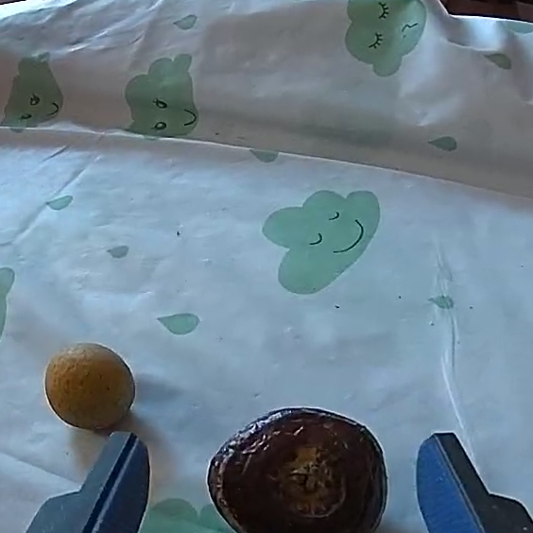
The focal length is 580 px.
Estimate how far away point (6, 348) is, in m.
0.19
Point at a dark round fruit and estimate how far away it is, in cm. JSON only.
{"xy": [300, 480], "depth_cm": 12.8}
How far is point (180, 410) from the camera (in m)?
0.17
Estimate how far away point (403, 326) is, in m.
0.19
